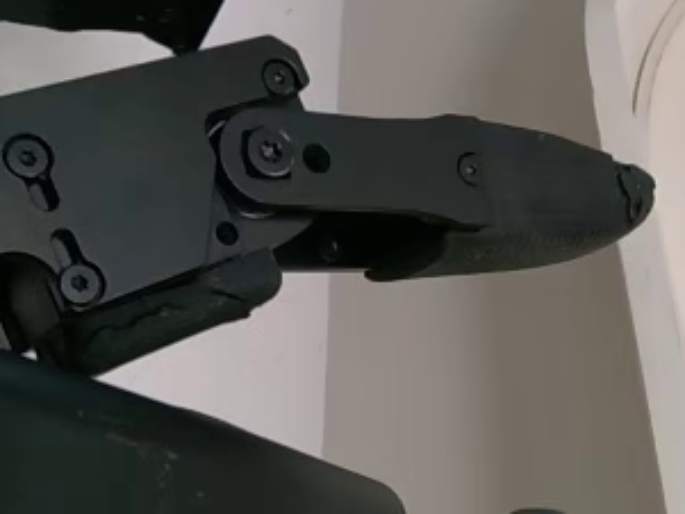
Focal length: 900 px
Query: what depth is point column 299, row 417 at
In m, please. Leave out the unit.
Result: 0.675
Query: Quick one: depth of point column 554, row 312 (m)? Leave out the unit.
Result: 0.674
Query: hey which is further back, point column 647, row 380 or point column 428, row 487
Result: point column 428, row 487
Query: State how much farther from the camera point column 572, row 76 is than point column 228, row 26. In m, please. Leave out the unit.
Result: 0.155
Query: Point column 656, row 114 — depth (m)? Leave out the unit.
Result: 0.724
